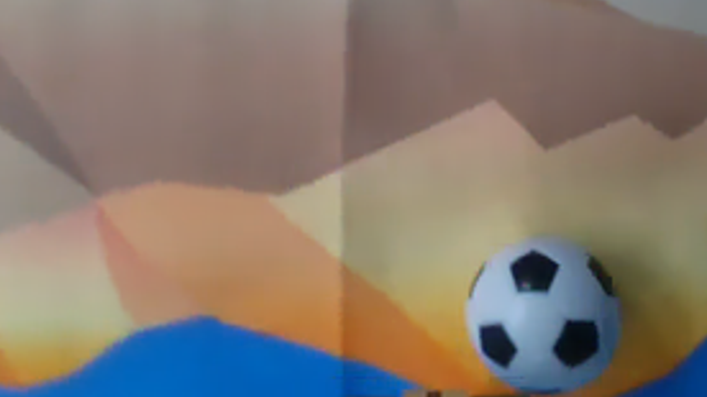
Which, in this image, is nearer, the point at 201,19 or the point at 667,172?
the point at 667,172

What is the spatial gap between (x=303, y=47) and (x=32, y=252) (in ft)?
0.292

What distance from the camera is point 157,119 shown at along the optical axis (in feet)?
0.975

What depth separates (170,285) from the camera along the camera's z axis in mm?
299

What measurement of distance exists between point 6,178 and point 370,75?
0.100m

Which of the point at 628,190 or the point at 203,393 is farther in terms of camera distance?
the point at 203,393

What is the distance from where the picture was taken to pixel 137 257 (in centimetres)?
30.1

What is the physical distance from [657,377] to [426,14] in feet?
0.332

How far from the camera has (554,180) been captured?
27.1cm

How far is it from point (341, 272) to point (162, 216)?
4.9cm

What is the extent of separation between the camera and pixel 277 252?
0.290 meters

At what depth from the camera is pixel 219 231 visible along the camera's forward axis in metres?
0.294

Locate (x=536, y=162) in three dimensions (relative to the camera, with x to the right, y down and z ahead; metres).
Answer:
(0.043, -0.008, 0.272)

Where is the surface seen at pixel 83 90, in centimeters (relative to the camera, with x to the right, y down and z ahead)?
(-6.9, -2.8, 30.3)

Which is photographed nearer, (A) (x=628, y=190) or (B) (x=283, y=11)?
(A) (x=628, y=190)

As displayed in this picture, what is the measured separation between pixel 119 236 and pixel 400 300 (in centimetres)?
7.5

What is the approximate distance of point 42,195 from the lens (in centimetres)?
30.7

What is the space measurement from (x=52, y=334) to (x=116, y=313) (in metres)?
0.018

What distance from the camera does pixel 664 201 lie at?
264 mm

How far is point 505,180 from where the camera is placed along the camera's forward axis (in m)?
0.274

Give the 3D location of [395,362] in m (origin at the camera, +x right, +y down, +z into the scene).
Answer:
(0.010, 0.039, 0.285)
